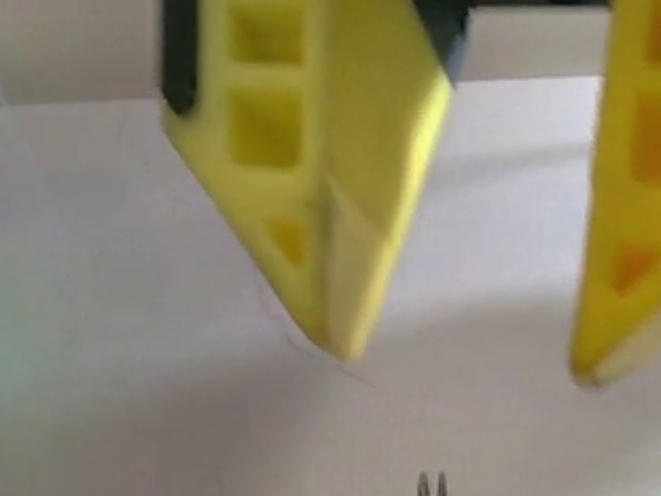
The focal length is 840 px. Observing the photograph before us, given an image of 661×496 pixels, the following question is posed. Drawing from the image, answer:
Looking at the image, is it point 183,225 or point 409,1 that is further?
point 183,225

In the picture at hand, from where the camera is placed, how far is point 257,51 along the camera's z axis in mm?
116

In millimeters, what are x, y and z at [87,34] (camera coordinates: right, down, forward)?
(-219, -193, 804)

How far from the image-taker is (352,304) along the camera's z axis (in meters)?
0.115

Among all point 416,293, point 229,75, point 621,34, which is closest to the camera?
point 621,34

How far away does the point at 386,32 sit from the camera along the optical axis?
0.402 ft

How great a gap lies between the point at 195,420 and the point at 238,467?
0.040 meters

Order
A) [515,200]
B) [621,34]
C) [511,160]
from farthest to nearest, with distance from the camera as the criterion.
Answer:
[511,160] → [515,200] → [621,34]

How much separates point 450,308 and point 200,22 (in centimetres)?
32.5

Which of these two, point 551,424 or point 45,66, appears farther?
point 45,66

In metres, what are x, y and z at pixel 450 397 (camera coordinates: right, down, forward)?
(0.055, 0.068, 0.372)

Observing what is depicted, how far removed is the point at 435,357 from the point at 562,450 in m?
0.083

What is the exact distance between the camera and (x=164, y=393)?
0.415m

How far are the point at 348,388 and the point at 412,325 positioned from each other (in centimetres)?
5.1

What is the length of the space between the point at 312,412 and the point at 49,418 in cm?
13.4

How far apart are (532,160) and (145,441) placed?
0.289m

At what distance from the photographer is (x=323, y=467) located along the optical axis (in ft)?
1.161

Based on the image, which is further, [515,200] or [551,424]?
[515,200]

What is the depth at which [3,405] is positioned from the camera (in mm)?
433

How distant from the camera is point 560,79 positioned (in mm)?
603

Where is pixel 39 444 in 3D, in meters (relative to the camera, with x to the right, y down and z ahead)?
(-0.137, 0.093, 0.404)

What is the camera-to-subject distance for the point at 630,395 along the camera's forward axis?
348 mm

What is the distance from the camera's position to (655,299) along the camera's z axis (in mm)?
89
